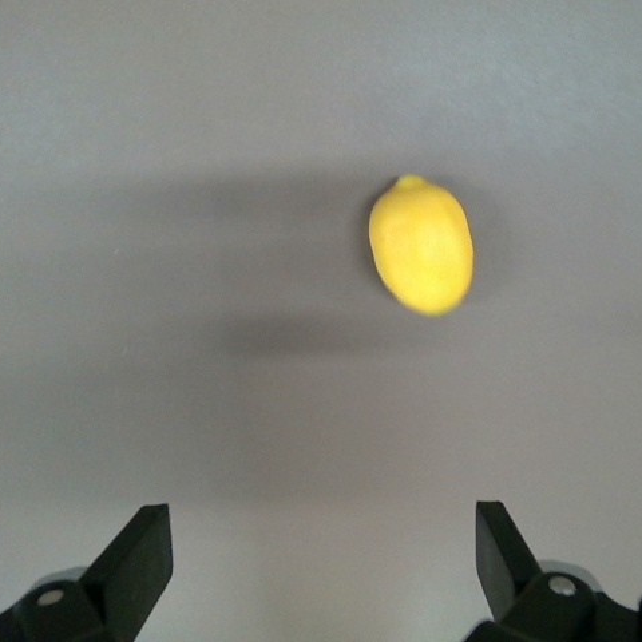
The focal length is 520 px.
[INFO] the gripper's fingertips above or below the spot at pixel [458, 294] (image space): below
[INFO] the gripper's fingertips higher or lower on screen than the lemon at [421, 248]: lower
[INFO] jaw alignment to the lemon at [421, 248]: right 5.3 cm / up 8.8 cm
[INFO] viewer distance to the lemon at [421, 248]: 32.9 cm
